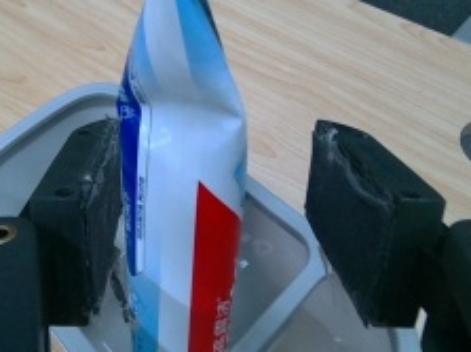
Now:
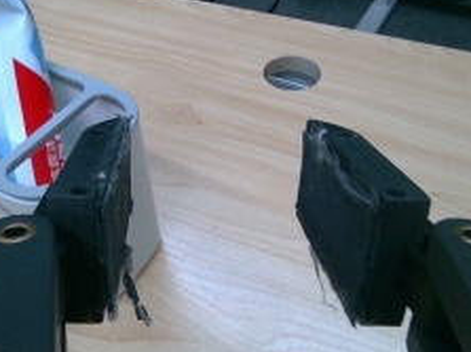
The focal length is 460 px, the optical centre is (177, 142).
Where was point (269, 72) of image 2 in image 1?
[463, 136]
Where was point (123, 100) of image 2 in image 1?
hidden
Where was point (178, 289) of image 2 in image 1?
out of view
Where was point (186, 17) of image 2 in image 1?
[348, 27]
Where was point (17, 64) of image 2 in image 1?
[204, 190]
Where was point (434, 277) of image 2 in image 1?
on the gripper
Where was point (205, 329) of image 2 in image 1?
out of view
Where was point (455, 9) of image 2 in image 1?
out of view
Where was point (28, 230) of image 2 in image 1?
on the gripper
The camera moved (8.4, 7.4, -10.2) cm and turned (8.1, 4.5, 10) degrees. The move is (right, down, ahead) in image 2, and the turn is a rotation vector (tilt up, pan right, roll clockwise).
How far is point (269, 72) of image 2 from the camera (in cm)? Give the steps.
In image 1: (463, 136)
Lens distortion: small
Without the rotation = (463, 136) rotated by (-8.1, -4.5, -10) degrees = (416, 155)
Disparity in x = 416 - 269 = 147 px
Pixels from centre = 416 - 177 = 239 px
Depth = (focal length * move right - pixels from centre * move ahead) / disparity = (460 * 8.4 - 239 * (-10.2)) / 147 = (3864 - (-2437.8)) / 147 = 6301.8 / 147 = 42.9 cm
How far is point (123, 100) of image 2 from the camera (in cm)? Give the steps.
In image 1: hidden, so can't triangulate
Depth by eye ~ 22.8 cm
